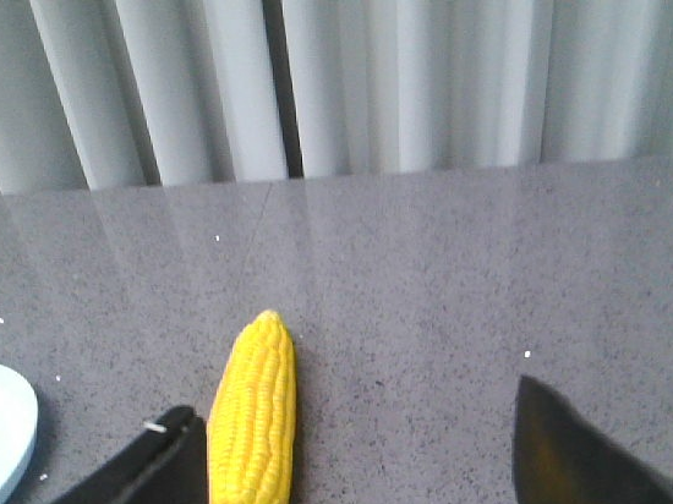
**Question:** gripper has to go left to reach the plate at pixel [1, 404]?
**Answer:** yes

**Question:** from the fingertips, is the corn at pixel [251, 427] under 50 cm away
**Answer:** yes

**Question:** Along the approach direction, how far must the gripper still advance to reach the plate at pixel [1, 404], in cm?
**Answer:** 24.7

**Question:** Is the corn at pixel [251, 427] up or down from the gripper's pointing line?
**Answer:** down

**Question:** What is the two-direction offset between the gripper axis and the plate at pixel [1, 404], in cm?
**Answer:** 23.6 to the left and 14.7 down

